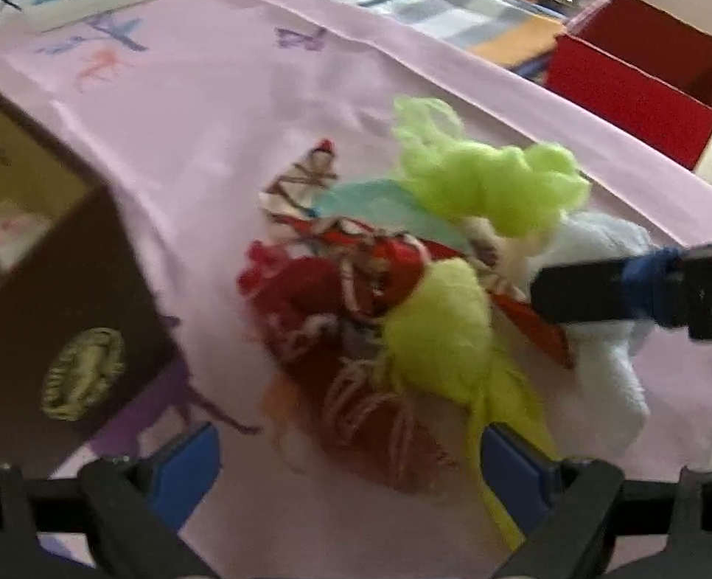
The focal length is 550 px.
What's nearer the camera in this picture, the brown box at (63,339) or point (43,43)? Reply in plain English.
Looks like the brown box at (63,339).

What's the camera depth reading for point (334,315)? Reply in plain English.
Around 241 mm.

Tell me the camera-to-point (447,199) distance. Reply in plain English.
Approximately 303 mm.

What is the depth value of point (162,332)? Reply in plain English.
Close to 239 mm.

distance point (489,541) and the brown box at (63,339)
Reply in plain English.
roughly 188 mm

